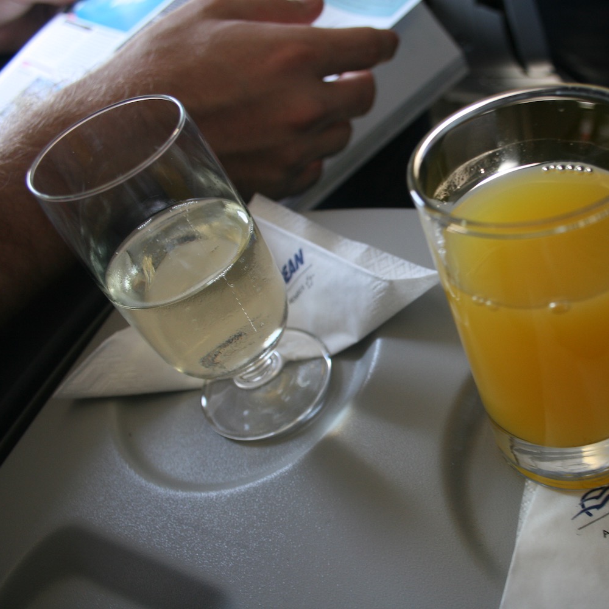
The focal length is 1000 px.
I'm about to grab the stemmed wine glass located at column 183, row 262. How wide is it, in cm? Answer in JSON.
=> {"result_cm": 5.1}
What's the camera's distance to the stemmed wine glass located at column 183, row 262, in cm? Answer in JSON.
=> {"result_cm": 31.0}
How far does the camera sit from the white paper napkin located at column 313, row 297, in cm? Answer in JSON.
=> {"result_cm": 35.4}
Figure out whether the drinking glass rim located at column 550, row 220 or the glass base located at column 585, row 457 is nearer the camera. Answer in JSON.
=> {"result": "drinking glass rim"}
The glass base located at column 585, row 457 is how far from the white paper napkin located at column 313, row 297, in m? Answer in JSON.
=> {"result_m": 0.122}
